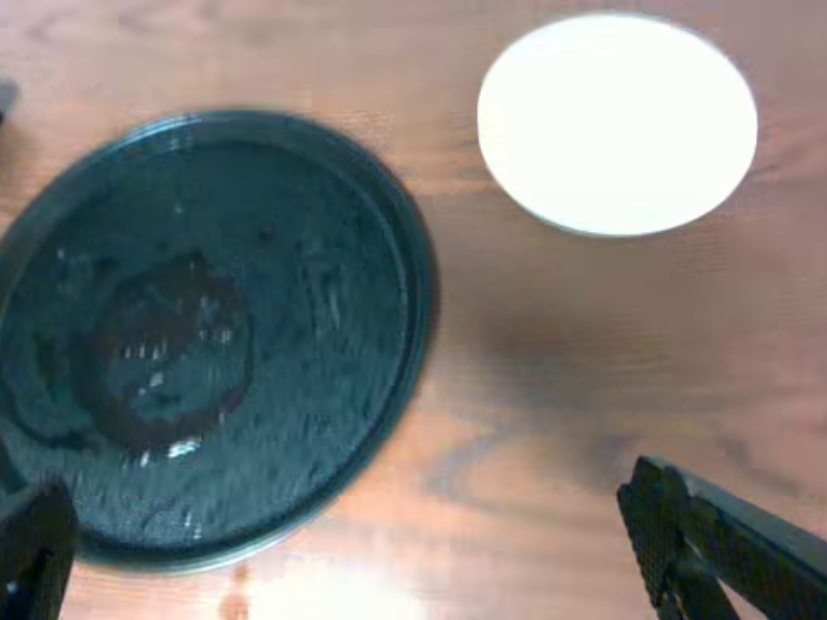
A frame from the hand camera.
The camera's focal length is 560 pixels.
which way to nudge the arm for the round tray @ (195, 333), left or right Left
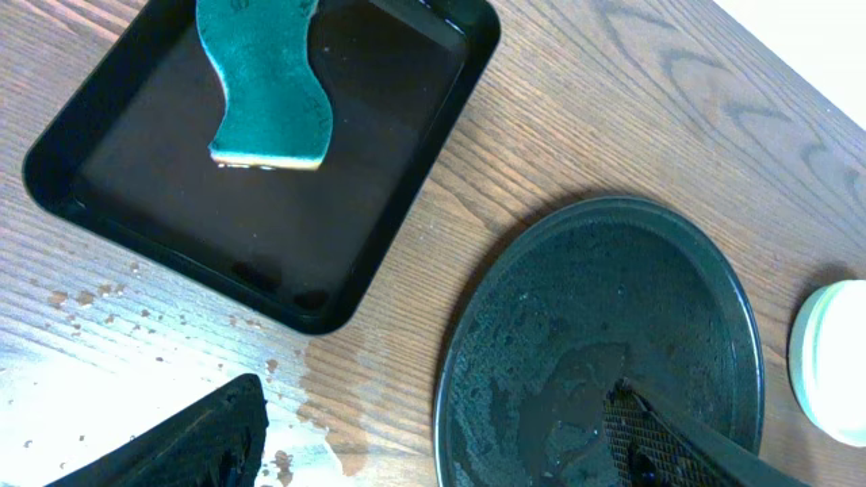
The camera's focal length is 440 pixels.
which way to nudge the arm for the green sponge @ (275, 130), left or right Left
